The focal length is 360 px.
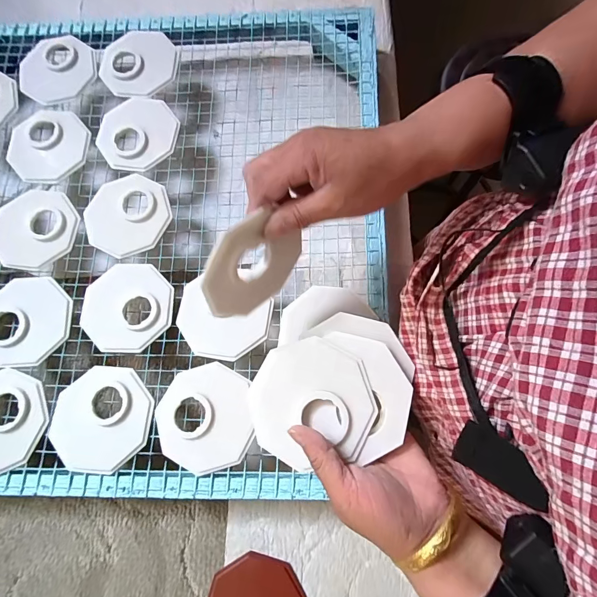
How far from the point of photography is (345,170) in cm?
23.8

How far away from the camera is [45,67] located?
0.476 meters

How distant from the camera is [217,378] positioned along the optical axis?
1.229 ft

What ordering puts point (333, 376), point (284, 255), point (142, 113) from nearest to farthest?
point (333, 376)
point (284, 255)
point (142, 113)

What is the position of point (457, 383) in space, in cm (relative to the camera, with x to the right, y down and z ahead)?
(11.5, 6.2, 26.1)

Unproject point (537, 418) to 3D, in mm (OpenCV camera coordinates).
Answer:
(111, 56, 168)

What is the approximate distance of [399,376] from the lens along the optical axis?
0.958ft

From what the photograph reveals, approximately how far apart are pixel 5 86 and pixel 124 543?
0.588m

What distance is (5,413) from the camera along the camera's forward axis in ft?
1.225

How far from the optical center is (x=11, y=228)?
0.425m

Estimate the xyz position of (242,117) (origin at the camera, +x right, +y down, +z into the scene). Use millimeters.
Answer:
(-71, -230, 458)

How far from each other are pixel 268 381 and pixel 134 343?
0.176 m

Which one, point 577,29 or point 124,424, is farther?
point 124,424

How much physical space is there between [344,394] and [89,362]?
0.282m

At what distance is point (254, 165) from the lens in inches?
10.96

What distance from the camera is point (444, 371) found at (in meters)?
0.270

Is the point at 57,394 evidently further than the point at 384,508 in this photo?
Yes

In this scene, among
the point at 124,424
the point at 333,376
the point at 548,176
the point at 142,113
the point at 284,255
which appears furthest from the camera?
the point at 142,113

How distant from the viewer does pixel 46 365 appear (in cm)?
39.2

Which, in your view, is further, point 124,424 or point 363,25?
point 363,25

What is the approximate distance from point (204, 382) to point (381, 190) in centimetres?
25.6

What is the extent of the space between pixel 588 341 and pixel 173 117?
489mm

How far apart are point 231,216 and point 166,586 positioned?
1.343 ft
